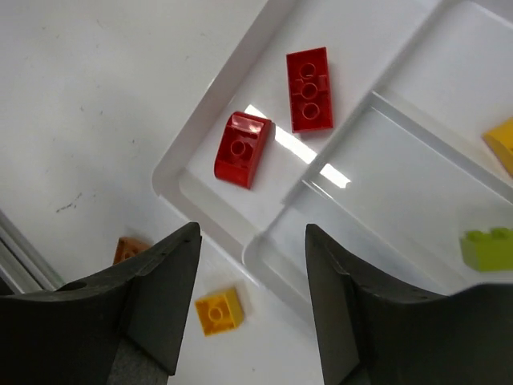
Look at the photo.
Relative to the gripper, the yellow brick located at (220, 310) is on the left.
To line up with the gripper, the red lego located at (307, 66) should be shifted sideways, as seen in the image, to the left.
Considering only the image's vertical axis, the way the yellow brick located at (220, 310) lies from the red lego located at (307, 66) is down.
